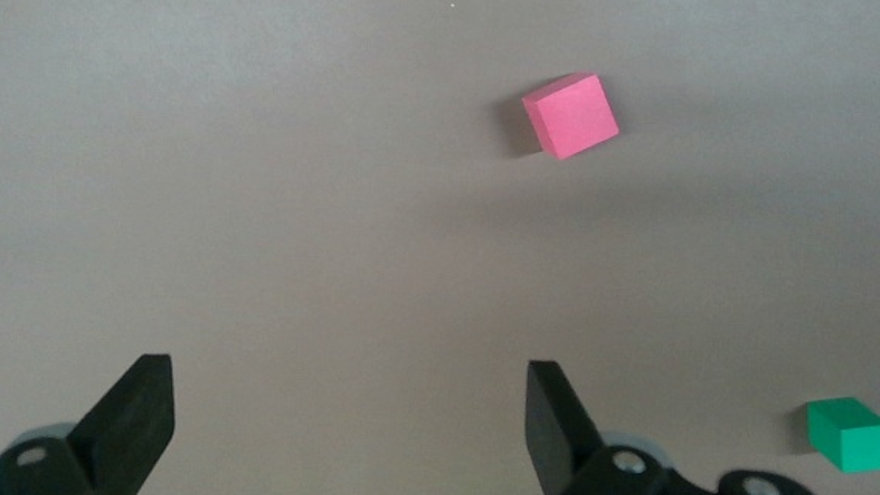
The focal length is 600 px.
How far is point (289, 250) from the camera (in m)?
0.629
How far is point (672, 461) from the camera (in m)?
0.663
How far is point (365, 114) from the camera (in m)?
0.603
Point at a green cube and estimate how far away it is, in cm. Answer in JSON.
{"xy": [843, 427], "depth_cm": 60.6}
